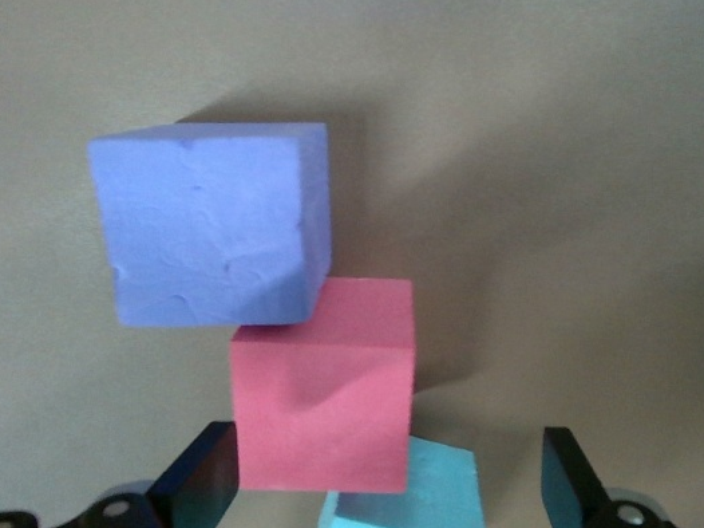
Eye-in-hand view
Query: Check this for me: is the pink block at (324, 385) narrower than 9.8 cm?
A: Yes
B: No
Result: A
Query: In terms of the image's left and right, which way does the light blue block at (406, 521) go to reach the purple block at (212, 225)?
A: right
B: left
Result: B
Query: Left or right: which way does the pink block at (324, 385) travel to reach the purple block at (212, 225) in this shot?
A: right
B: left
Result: B
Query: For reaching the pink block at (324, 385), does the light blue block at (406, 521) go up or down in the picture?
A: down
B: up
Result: B
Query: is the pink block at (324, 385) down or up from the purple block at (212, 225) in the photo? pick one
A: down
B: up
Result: A
